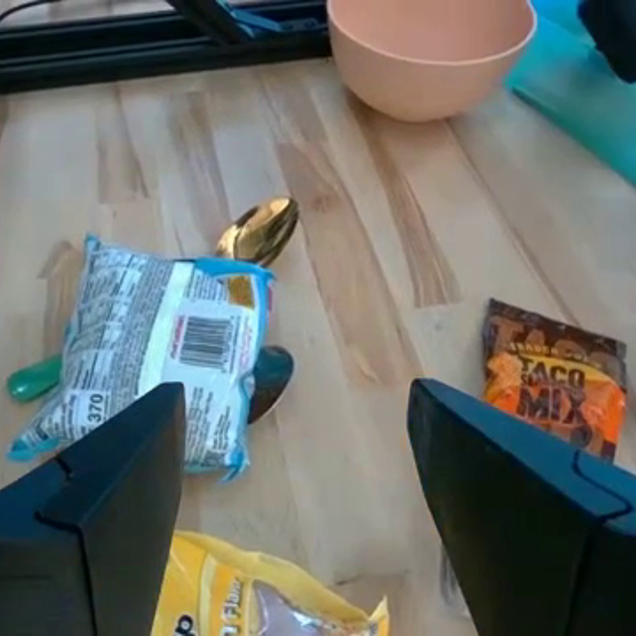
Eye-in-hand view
If a tool sweeps the blue-and-white snack packet near (151, 345) leftward in the camera image, does the blue-and-white snack packet near (151, 345) get closer to the taco mix packet near (548, 370)? -> No
Sweeping your eyes across the image from right to left, which do you reach first, the taco mix packet near (548, 370) or the blue-and-white snack packet near (151, 345)? -> The taco mix packet
